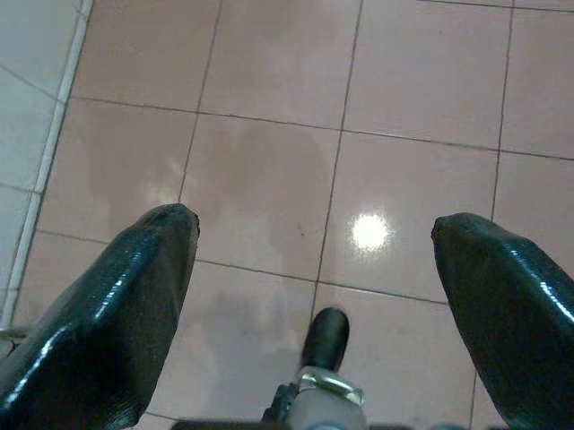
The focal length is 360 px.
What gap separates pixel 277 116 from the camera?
0.74m

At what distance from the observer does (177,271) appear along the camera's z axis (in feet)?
0.27

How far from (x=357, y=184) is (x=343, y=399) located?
1.463 feet

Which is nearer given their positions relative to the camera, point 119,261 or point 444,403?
point 119,261

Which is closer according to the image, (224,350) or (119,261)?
(119,261)

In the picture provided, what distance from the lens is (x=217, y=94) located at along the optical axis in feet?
2.48

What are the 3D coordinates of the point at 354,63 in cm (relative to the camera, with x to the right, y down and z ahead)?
(13.6, -29.9, 73.5)

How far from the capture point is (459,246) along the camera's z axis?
0.09m

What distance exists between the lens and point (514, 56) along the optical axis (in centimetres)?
71.0

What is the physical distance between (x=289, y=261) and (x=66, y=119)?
586mm

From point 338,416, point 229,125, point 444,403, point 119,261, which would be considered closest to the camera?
point 119,261

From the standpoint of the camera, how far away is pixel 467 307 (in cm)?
8.4

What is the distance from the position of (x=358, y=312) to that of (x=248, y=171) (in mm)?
339

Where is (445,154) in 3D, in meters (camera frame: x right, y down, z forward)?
(0.299, -0.107, 0.690)

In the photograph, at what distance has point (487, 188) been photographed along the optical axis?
2.209 ft

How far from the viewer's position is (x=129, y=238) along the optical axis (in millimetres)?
72

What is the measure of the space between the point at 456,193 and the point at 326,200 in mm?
243

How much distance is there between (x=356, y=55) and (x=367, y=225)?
0.35 meters

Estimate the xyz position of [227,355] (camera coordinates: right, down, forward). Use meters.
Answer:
(-0.114, 0.274, 0.687)

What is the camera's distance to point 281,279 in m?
0.70

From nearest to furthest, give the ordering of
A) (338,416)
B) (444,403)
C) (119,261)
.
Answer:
(119,261) < (338,416) < (444,403)

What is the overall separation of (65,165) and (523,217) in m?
0.92

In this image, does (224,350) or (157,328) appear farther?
(224,350)
